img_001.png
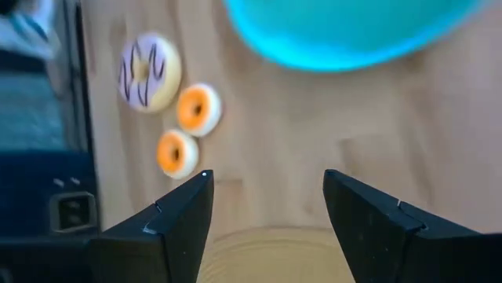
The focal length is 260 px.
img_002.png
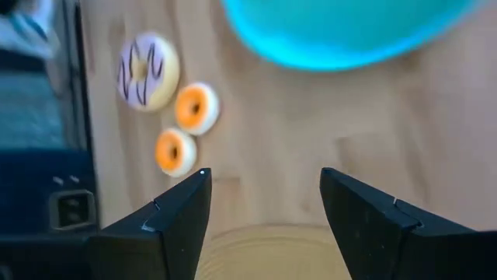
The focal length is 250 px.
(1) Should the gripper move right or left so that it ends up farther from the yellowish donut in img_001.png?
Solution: right
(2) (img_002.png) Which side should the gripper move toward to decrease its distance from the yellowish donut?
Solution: left
